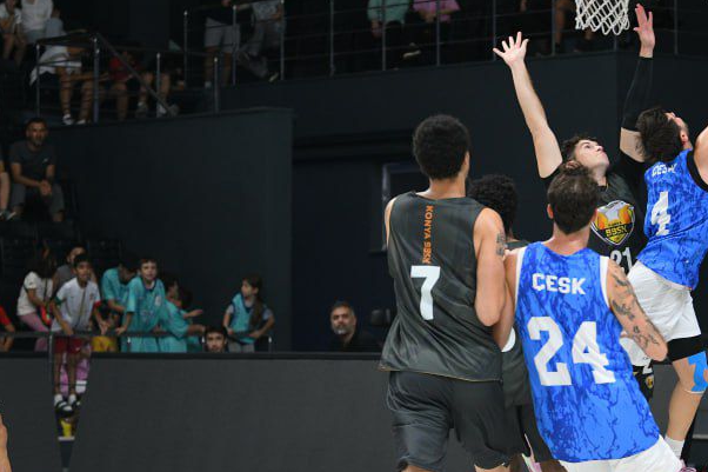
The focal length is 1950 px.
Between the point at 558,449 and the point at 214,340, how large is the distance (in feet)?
36.9

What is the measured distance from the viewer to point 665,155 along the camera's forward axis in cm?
966

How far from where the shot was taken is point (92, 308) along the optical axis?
20.6 m

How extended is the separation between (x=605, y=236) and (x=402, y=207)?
2.70m

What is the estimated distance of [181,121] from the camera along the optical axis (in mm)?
23185

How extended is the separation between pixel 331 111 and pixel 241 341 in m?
4.46

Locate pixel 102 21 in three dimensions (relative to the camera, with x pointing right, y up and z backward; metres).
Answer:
(-3.45, 2.94, -26.87)

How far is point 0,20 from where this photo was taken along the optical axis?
2611 cm

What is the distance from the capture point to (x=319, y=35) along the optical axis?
24382 mm

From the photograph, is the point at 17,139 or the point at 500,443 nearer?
the point at 500,443

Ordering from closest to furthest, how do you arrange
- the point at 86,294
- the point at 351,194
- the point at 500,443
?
the point at 500,443 < the point at 86,294 < the point at 351,194

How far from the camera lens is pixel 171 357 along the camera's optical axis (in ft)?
52.9

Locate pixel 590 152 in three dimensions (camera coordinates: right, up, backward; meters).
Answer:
(1.10, 0.39, -9.02)

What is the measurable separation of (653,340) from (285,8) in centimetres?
2022

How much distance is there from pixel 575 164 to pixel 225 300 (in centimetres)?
1445

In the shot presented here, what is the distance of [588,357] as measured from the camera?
7.38m

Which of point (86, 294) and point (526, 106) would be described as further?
point (86, 294)

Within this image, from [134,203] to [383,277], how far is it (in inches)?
125

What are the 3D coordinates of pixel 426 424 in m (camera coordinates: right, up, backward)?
(0.27, -0.71, -7.39)

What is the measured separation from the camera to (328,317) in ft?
81.5

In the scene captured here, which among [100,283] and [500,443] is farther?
[100,283]

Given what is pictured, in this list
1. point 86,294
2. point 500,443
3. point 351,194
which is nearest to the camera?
point 500,443

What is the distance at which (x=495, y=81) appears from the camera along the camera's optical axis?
21948 mm
